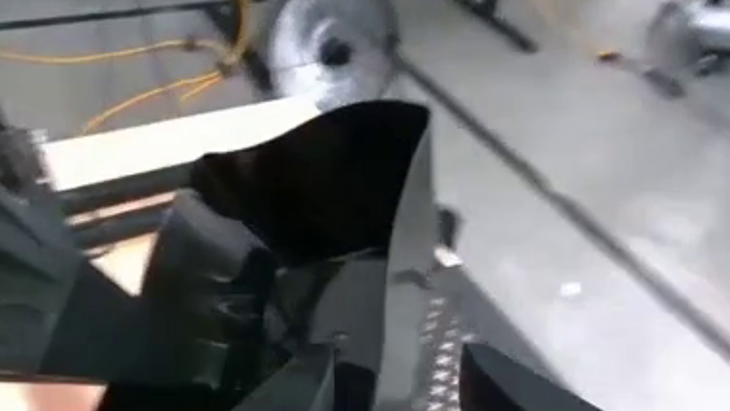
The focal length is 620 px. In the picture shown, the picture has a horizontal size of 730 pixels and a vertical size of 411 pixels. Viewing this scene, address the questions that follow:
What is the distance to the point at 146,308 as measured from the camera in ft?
0.519

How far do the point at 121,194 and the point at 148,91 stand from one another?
189.7cm

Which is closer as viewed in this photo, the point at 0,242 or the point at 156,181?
the point at 0,242

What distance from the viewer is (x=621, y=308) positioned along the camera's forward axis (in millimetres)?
1879

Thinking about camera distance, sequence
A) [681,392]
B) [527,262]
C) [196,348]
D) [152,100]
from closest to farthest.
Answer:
[196,348], [681,392], [527,262], [152,100]

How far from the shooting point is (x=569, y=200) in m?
2.263

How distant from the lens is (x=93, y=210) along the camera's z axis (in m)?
0.623

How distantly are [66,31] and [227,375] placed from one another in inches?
113.86

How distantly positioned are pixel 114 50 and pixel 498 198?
1668mm

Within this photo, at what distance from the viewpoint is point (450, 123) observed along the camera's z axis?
2.529 meters

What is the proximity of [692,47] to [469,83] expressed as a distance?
1457 millimetres

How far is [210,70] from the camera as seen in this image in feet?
8.492

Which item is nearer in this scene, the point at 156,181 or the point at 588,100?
the point at 156,181

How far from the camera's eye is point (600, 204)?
2.275 metres

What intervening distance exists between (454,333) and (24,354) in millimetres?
290

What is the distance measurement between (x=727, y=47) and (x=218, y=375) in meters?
3.632

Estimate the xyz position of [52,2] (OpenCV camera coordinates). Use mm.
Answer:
(-1396, -902, 2816)

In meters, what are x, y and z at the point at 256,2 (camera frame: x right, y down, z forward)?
(-0.481, -0.890, 2.826)

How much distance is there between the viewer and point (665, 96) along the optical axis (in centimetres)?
299.4

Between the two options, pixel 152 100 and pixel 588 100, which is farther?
pixel 588 100

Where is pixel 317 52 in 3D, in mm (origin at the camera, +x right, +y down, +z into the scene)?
(-154, -492, 2072)

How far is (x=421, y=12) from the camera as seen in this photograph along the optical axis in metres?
3.323

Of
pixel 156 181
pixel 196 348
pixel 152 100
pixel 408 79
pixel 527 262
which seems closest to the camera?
pixel 196 348
